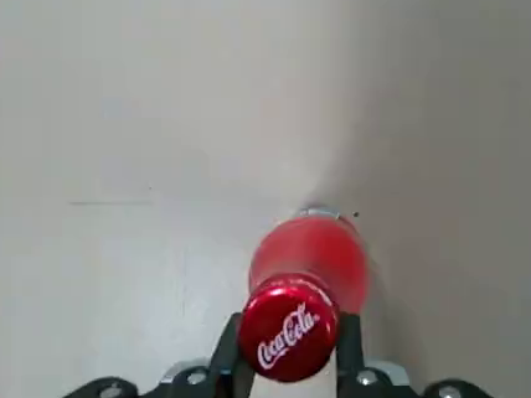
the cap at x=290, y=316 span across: 2.6 centimeters
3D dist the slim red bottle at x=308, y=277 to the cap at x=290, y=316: 1.2 centimeters
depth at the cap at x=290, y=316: 12.8 centimeters
